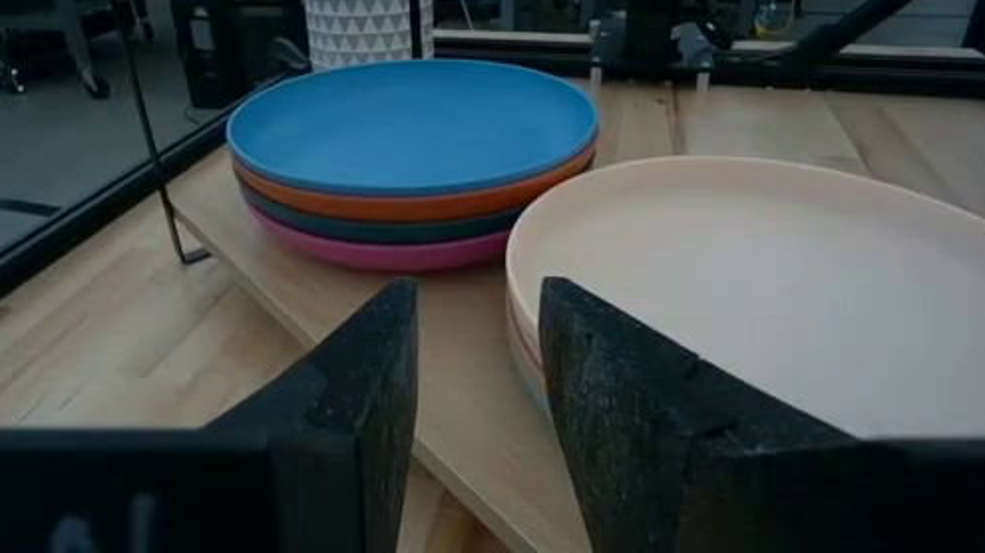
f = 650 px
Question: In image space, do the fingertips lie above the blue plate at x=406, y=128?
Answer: no

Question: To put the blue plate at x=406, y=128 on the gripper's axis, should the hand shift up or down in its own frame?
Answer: down

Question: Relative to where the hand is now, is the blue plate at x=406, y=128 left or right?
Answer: left

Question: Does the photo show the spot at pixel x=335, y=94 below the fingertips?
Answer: no

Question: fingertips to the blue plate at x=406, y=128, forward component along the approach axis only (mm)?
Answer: 303

